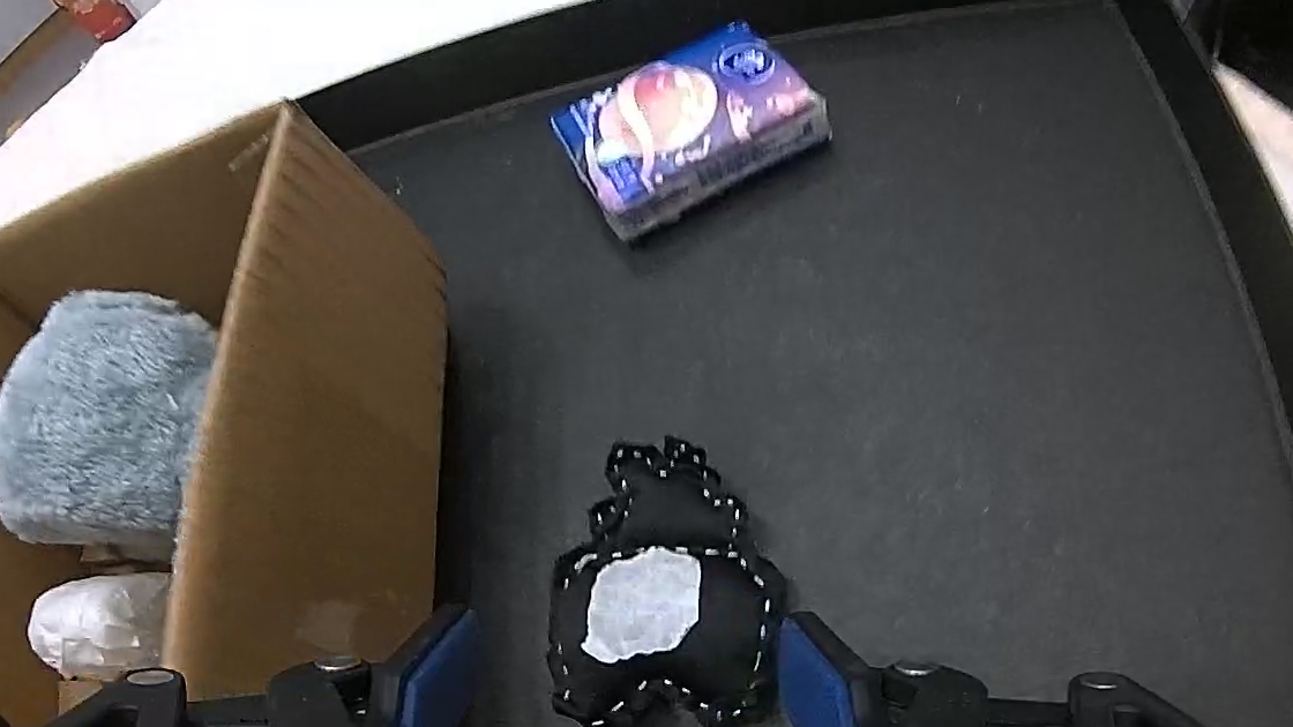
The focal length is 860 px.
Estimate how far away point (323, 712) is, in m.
0.084
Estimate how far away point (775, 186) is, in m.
0.242
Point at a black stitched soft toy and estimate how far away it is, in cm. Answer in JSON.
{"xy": [662, 616], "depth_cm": 17.8}
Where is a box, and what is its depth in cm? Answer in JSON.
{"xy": [327, 409], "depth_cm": 17.2}
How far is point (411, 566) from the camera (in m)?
0.188
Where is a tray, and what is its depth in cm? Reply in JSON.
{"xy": [1008, 409], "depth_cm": 19.2}
